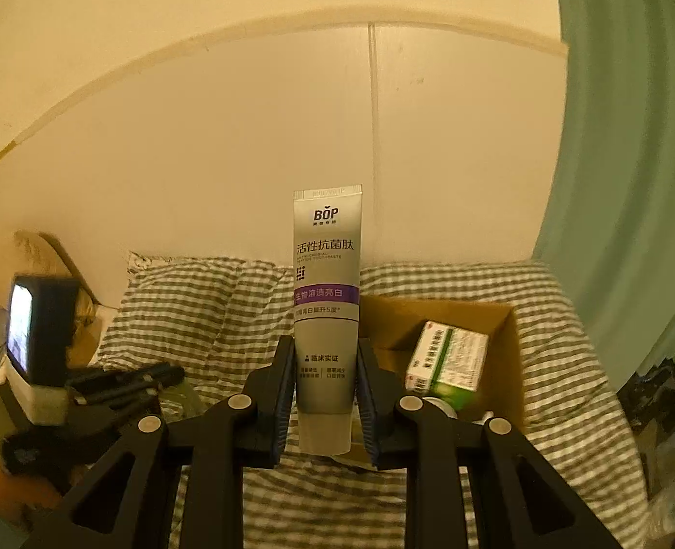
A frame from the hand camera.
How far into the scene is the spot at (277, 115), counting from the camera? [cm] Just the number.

38.7

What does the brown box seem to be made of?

The brown box seems to be made of cardboard.

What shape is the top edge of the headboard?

The top edge of the headboard is a wide, gently curved arch.

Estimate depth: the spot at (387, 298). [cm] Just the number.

35.1

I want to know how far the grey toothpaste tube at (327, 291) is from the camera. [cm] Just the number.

11.2

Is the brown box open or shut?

Open

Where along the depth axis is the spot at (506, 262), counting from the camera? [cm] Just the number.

50.7

